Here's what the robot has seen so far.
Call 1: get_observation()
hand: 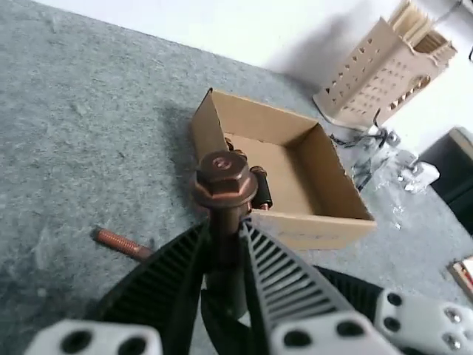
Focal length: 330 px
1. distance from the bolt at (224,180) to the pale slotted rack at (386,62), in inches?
21.3in.
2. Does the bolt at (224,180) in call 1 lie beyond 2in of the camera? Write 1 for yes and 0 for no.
1
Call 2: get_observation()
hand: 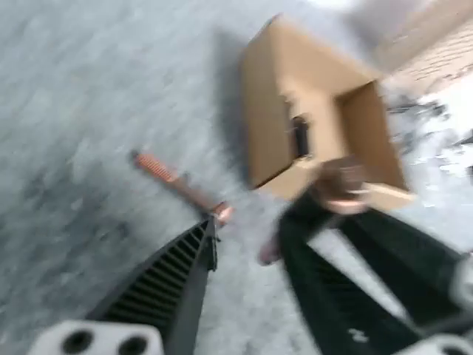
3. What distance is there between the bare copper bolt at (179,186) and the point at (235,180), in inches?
2.0in.
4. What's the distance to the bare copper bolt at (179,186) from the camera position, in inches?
8.7in.
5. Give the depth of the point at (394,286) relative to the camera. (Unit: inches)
4.9in.
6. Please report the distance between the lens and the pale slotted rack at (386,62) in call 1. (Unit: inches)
21.8in.
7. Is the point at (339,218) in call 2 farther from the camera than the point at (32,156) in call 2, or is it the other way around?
The point at (32,156) in call 2.
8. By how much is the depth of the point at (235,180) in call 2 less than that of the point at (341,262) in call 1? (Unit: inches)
5.4in.
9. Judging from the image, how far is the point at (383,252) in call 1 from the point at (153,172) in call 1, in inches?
12.4in.
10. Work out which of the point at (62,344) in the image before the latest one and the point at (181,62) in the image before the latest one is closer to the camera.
The point at (62,344) in the image before the latest one.
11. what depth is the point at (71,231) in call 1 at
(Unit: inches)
10.0in.
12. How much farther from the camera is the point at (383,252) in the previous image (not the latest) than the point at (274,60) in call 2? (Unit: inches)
6.9in.
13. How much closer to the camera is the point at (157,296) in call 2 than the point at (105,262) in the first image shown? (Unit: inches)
6.3in.
